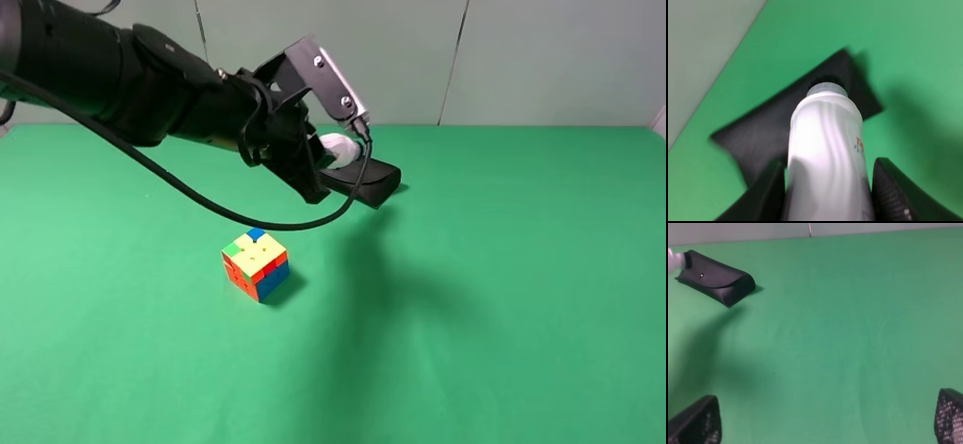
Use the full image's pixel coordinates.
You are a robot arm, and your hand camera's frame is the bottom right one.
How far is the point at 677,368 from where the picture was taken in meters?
0.452

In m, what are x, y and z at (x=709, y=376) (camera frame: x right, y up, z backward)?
(-0.163, -0.064, -0.433)

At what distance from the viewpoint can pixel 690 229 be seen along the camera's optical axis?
0.650 m

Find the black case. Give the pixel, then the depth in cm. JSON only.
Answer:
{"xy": [716, 280], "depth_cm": 53.2}

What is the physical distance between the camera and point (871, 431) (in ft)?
1.147

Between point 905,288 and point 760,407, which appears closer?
point 760,407

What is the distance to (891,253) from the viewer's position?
1.926ft

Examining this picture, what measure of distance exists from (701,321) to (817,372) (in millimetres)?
250

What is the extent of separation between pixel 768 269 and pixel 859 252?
0.657 feet

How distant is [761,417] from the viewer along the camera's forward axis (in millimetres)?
380

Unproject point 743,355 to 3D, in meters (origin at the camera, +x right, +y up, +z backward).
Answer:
(-0.115, -0.032, -0.454)

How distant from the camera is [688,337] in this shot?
0.496 meters

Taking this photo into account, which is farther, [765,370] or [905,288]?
[905,288]

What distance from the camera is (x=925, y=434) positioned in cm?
33.9

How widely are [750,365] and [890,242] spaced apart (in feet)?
1.329

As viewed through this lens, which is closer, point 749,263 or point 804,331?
point 804,331

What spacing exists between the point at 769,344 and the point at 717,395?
11.2cm

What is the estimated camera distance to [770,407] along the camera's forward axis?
1.271ft
